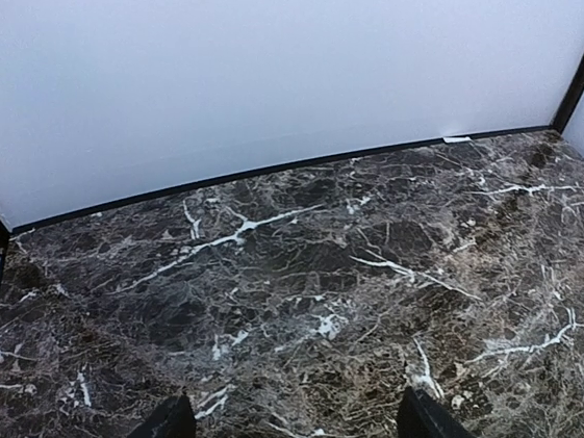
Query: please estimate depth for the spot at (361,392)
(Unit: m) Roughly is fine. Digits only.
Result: 0.31
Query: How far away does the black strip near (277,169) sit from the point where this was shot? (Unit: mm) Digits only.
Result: 528
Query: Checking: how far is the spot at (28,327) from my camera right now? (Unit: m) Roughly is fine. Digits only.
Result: 0.33
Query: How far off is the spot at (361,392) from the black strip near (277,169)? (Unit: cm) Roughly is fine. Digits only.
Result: 34
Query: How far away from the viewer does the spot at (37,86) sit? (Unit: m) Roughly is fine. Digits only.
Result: 0.33
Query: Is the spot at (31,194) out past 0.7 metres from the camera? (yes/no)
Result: no
